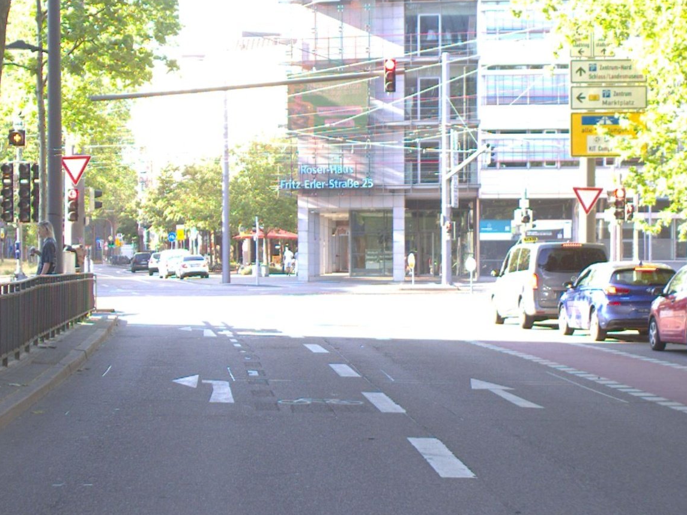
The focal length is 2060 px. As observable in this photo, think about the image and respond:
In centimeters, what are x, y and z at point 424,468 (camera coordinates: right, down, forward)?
(58, 151, 1487)

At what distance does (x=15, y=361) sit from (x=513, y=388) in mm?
5895

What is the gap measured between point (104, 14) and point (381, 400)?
62.8ft

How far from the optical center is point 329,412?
20302 mm

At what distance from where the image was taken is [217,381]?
24643 mm

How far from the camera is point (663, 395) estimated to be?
2348cm

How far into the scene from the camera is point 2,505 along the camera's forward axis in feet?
40.1

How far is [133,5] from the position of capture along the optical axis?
3878 cm

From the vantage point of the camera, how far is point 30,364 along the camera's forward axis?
24.7 meters

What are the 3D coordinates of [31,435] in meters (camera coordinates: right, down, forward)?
(-2.54, 1.44, 16.70)

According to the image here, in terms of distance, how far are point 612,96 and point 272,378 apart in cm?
3078

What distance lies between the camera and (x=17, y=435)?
16652mm

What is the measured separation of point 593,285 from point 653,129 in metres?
15.4

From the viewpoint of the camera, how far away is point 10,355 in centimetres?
2246

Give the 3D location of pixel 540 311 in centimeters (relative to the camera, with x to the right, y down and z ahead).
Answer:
(418, 114, 4392)

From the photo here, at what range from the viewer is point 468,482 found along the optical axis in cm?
1399
